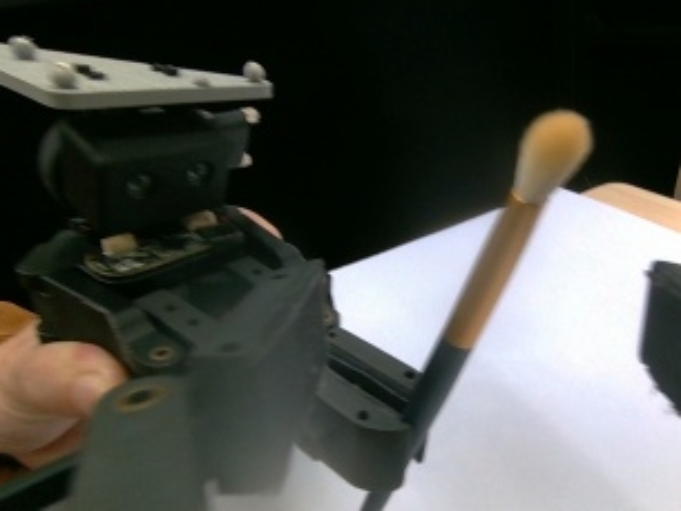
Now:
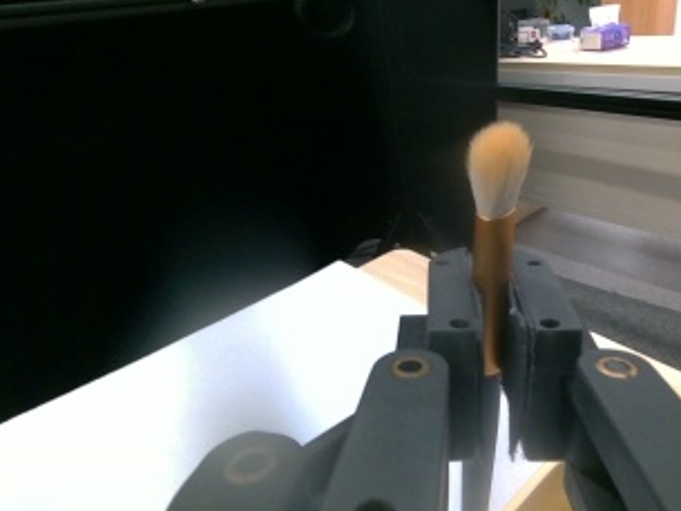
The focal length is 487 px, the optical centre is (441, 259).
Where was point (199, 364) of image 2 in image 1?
[431, 266]
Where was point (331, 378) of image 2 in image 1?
[577, 287]
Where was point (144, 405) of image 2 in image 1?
[385, 295]
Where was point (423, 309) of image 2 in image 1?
[669, 231]
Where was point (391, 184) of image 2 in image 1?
hidden
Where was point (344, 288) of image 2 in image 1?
[568, 211]
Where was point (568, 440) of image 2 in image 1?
on the gripper
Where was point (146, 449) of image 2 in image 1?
[397, 331]
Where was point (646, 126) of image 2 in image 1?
out of view
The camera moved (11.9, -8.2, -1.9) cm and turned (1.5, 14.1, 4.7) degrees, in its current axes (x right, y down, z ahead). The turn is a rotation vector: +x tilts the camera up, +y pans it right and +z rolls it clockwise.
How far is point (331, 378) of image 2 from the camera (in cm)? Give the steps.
Match in image 1: (577, 287)
Lens distortion: small
With the camera's turn undone = (577, 287) rotated by (-1.5, -14.1, -4.7) degrees = (456, 293)
Shift in x = 456 − 331 = 125 px
Pixels from centre = 456 − 441 = 15 px
Depth = (focal length × move right − pixels from centre × move ahead) / shift = (487 × 11.9 − 15 × (-1.9)) / 125 = (5795.3 − (-28.5)) / 125 = 5823.8 / 125 = 46.6 cm
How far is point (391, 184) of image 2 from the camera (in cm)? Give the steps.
Match in image 1: hidden, so can't triangulate
Depth ≈ 153.7 cm
